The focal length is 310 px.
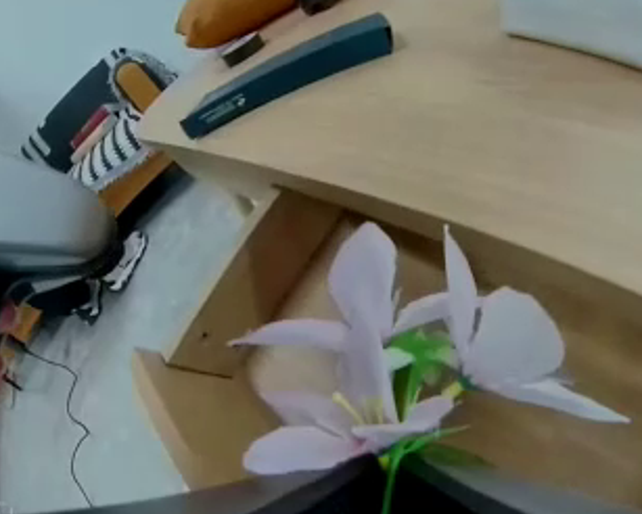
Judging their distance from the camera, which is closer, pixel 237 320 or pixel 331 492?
pixel 331 492

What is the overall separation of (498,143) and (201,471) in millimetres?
194

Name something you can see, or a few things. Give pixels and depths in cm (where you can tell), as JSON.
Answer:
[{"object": "open wooden drawer", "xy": [224, 320], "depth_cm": 23.3}, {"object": "pale pink artificial flower", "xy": [396, 356]}]

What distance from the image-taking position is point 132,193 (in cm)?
125.6

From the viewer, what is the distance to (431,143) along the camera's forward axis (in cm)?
12.1

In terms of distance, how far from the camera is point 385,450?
0.092 m

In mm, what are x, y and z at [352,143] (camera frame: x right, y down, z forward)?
(13, -54, 147)

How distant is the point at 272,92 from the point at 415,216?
0.170 m

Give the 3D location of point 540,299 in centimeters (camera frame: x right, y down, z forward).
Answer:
(12.9, 2.3, 15.6)

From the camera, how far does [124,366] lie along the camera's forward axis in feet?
3.222

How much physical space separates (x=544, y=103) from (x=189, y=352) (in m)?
0.255

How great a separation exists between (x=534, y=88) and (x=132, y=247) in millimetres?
1458

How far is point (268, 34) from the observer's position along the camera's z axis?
425mm

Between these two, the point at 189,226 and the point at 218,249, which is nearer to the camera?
the point at 218,249

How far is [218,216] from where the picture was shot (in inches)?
44.22

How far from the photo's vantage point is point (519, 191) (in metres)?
0.088

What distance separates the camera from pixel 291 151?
169mm

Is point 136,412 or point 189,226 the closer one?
point 136,412
